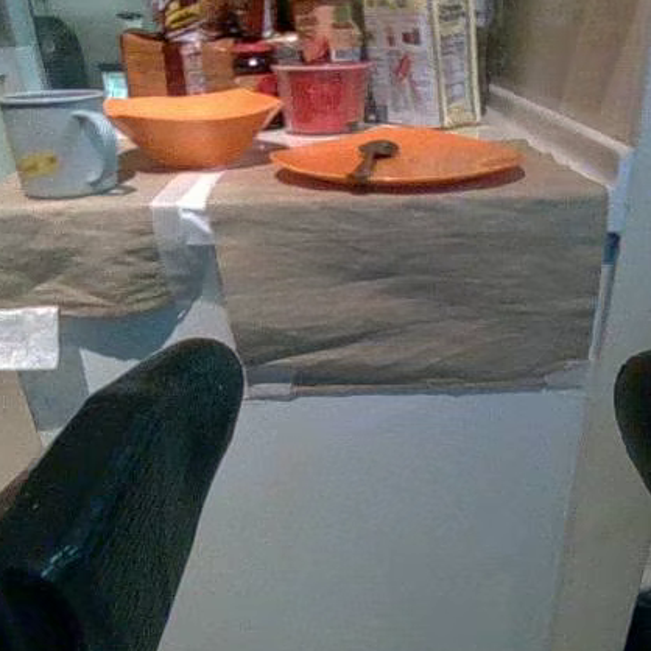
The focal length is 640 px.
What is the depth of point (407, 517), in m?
0.694
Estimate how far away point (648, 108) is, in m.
0.493
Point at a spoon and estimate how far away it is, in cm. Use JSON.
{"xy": [374, 150], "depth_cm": 63.9}
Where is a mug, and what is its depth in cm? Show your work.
Position in the image: (63, 142)
Edges: (13, 149), (115, 135)
Size in the image = √((115 − 13)² + (149 − 135)²) = 103 px
Actual size ≈ 8.2 cm
Distance = focal length × actual size ÷ size in the image = 640 × 8.2 ÷ 103 = 51.0 cm
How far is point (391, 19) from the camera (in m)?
0.792
